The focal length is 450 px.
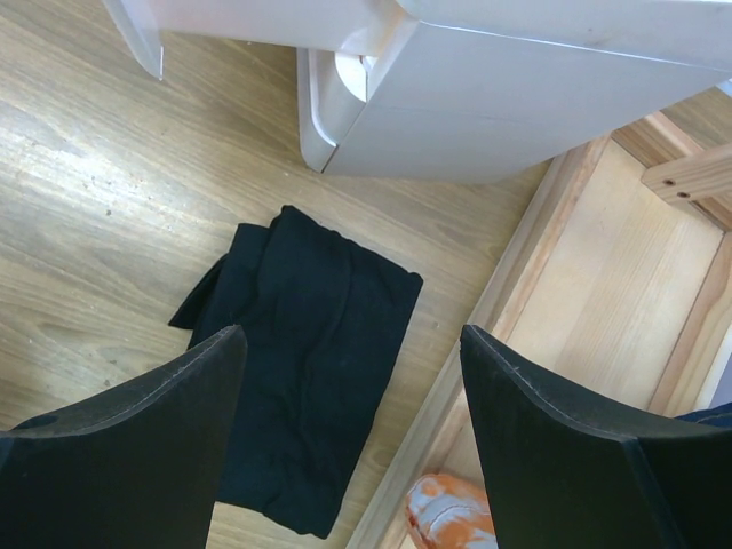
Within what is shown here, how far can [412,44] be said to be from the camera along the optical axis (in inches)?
7.18

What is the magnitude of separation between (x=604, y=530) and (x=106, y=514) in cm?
7.6

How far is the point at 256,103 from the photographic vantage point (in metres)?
0.375

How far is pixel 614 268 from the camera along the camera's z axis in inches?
17.94

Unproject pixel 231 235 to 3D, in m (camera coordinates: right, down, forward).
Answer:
(-0.113, -0.034, 0.368)

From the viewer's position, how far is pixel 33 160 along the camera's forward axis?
1.091 feet

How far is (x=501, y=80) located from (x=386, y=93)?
0.186 ft

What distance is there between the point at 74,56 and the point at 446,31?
0.316m

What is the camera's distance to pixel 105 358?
34.2cm

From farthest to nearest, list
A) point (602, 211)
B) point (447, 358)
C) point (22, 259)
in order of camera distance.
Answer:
point (602, 211), point (447, 358), point (22, 259)

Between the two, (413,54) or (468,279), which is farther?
(468,279)

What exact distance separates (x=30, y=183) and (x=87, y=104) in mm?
74

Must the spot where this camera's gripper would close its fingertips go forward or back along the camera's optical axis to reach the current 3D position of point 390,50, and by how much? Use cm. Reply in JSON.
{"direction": "forward", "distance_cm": 4.9}

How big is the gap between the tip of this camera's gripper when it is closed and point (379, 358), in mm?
208

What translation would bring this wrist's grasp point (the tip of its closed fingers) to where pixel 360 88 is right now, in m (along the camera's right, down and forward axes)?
(0.002, -0.119, 0.088)

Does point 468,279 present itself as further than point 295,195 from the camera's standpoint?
Yes

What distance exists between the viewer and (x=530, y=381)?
9.4cm

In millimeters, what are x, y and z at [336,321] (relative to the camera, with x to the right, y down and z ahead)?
(-24, 33, 331)

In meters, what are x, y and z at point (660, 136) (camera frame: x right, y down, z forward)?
(0.280, -0.135, 0.426)

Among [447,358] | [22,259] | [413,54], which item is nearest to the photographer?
[413,54]

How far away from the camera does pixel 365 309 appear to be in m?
0.335

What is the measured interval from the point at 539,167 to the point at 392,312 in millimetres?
224

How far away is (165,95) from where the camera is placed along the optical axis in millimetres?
357

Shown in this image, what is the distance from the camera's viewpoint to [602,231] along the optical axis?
45.3 centimetres

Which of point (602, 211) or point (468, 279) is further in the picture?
point (602, 211)

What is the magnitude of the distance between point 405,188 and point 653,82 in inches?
8.58

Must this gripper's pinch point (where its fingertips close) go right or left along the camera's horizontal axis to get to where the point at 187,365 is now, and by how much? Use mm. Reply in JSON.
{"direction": "left", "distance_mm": 38}
